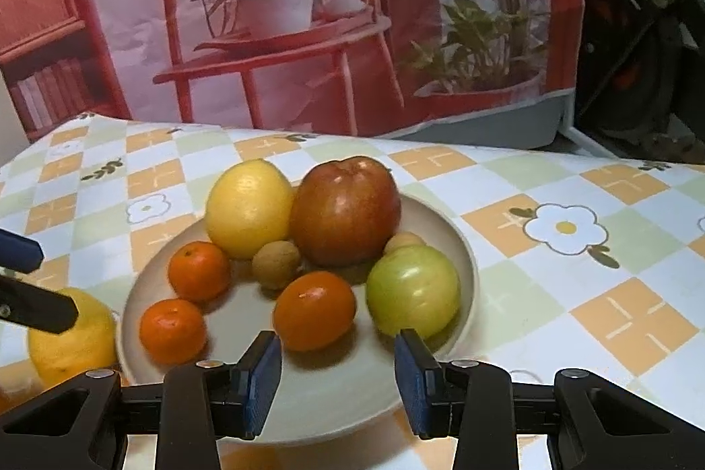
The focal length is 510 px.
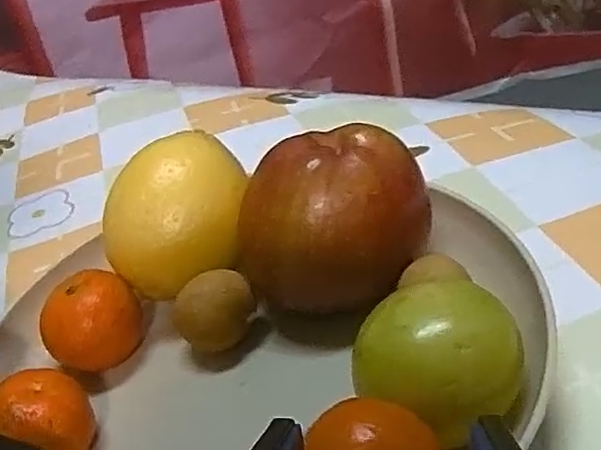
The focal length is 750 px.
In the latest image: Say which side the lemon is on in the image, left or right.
left
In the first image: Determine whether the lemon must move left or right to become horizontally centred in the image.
right
